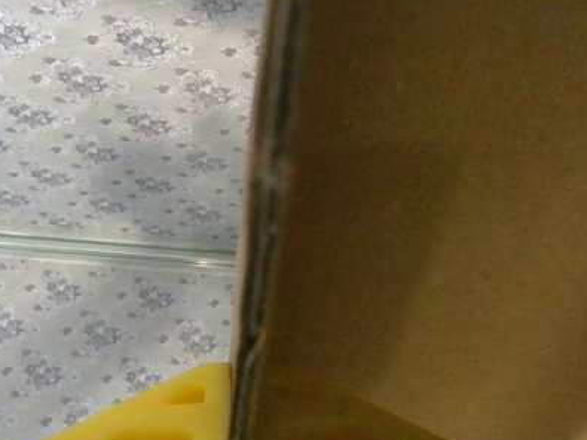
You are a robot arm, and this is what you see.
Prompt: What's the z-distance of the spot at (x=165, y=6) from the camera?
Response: 0.487 meters

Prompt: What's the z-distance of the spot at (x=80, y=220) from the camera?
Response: 0.790 meters

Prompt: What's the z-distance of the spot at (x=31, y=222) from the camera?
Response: 0.790 meters

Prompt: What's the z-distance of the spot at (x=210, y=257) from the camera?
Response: 0.835 meters

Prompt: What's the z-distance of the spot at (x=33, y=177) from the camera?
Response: 0.703 meters

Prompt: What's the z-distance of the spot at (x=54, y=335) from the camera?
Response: 0.758 meters

